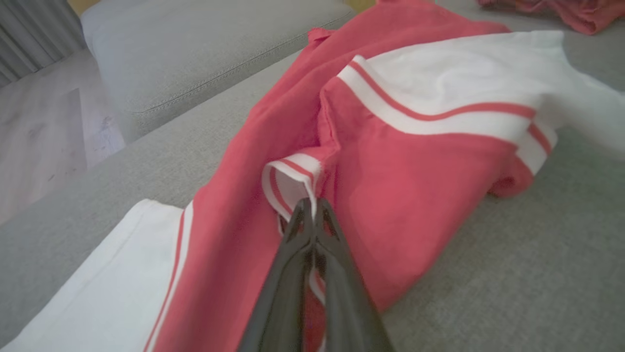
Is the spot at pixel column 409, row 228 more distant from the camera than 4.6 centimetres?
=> Yes.
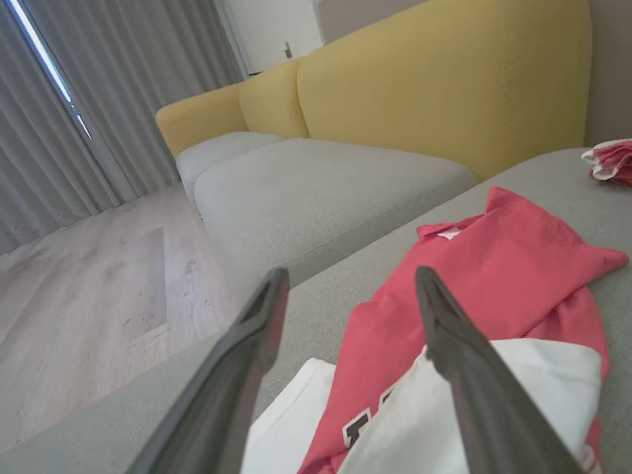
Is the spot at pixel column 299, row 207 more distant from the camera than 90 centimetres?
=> No.
